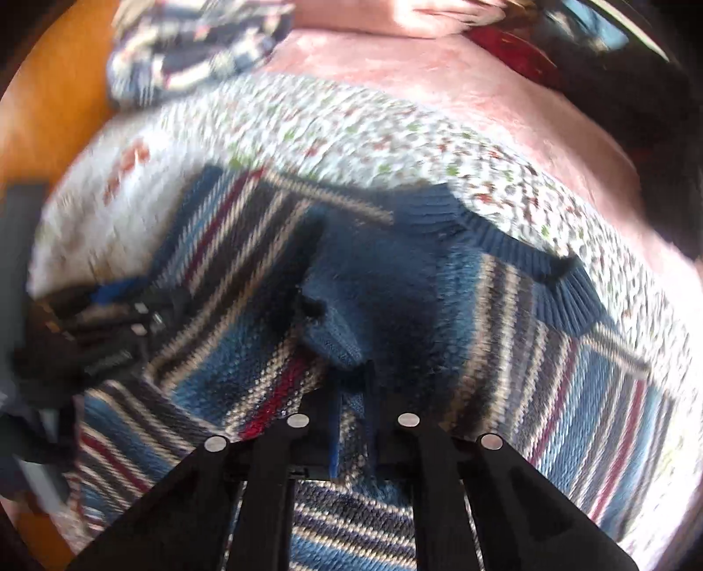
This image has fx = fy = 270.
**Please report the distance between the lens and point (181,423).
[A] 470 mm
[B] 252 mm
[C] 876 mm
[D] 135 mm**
[D] 135 mm

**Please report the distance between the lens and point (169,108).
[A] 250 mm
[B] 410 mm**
[A] 250 mm

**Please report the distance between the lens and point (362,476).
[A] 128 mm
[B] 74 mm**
[A] 128 mm

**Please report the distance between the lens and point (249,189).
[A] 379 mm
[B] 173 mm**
[B] 173 mm

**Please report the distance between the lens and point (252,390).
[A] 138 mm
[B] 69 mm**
[A] 138 mm

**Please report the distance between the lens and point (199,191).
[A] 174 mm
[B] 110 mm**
[A] 174 mm

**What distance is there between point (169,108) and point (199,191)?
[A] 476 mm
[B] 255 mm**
[B] 255 mm

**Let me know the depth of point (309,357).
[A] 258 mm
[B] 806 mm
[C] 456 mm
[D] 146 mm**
[D] 146 mm

